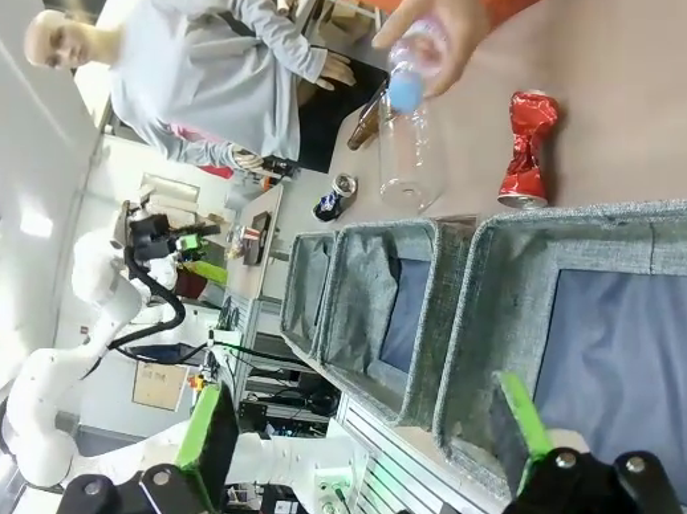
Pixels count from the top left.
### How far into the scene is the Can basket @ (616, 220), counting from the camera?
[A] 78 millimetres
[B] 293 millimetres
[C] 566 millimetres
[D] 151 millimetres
[B]

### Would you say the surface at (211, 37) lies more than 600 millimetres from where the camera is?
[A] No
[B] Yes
[B]

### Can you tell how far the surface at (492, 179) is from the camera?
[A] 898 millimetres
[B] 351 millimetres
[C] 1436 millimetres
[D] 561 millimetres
[D]

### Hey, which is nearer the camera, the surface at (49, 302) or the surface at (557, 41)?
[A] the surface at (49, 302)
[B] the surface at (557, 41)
[B]

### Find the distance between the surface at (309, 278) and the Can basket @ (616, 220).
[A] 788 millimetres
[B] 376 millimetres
[A]

